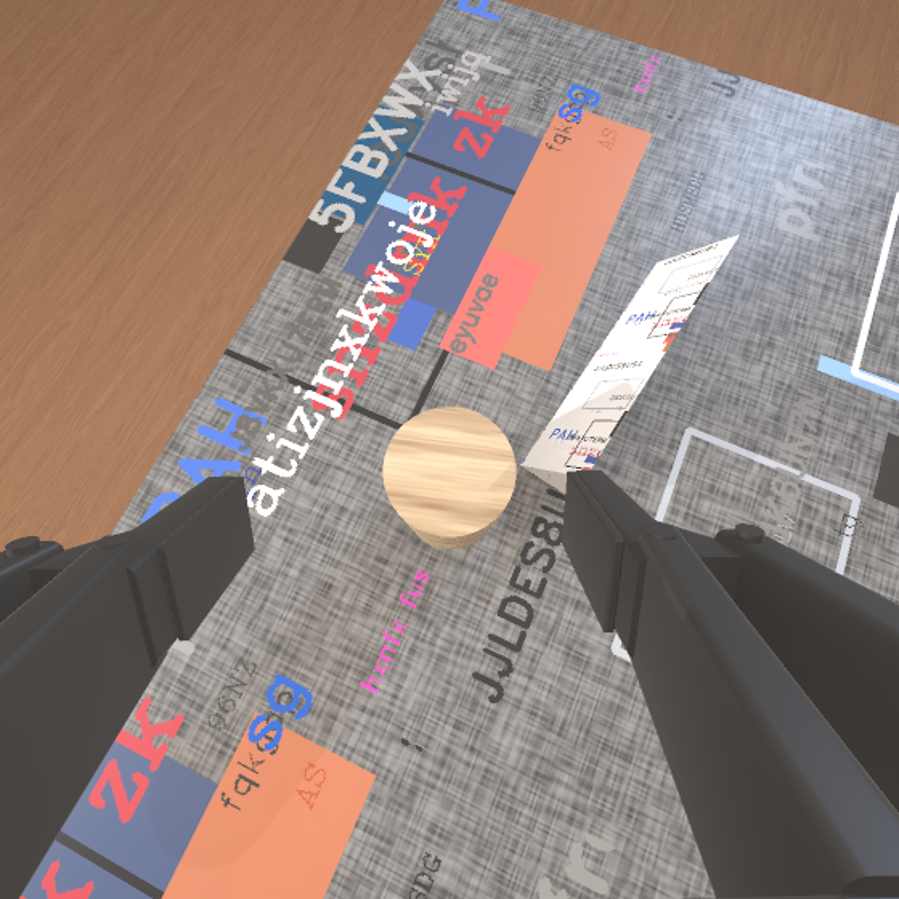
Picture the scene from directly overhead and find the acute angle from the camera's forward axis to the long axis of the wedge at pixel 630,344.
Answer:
36 deg.
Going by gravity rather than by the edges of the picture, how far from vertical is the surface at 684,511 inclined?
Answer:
90 deg.
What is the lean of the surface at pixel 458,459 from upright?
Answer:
90 deg.
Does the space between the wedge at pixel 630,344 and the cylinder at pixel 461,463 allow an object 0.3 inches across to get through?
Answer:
Yes.
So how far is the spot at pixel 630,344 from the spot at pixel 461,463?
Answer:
5.2 inches.
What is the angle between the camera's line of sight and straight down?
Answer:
15 deg.
